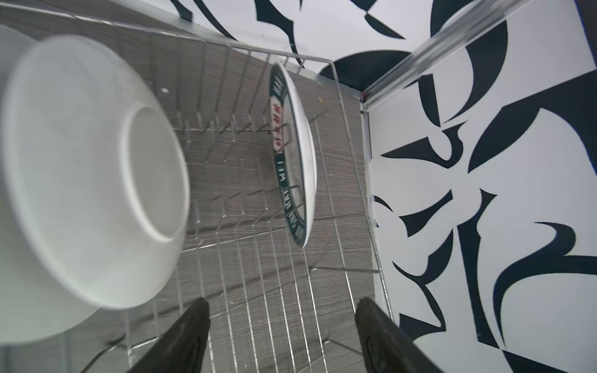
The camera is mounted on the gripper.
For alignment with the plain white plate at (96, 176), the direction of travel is left.
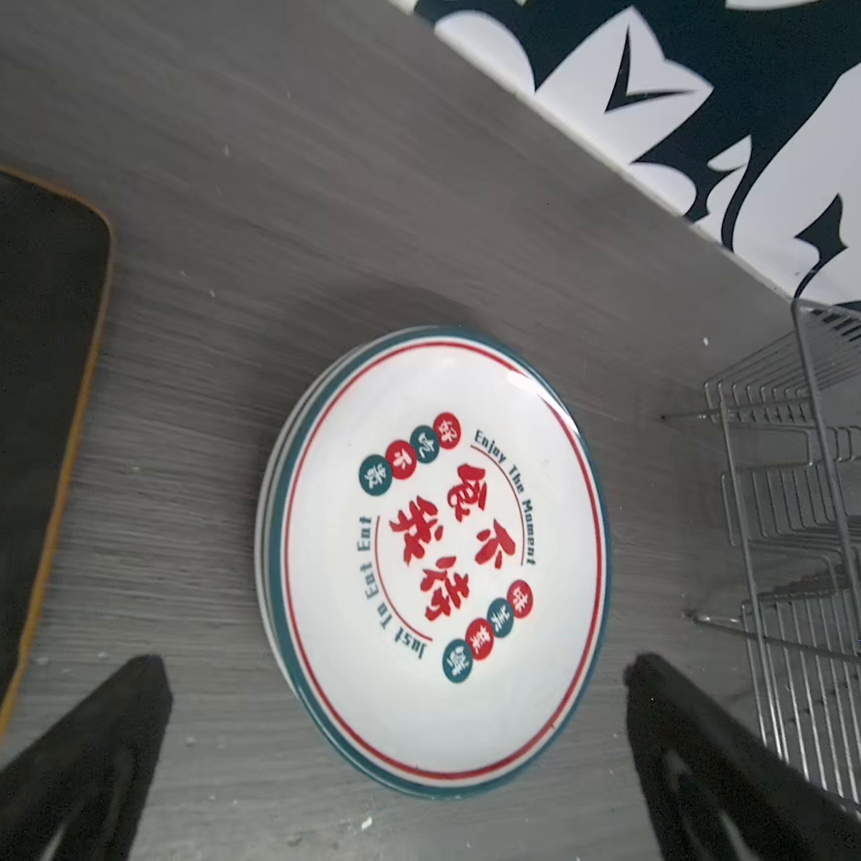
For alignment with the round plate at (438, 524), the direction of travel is right.
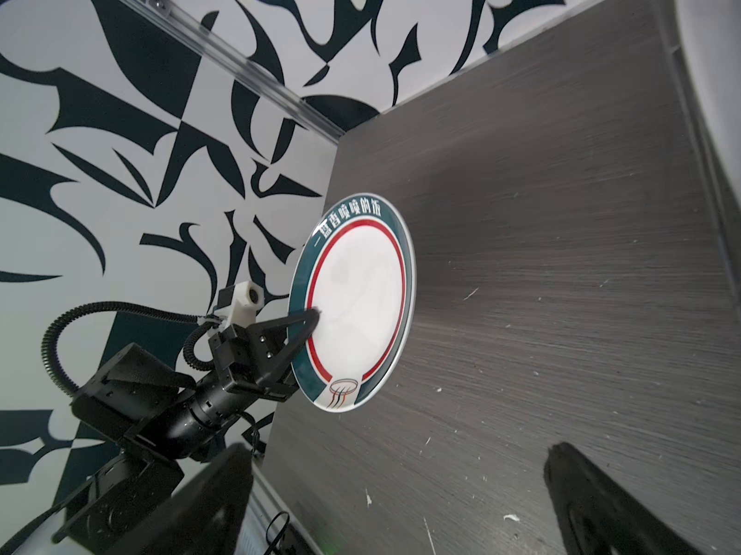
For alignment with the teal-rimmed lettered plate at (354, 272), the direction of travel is left.
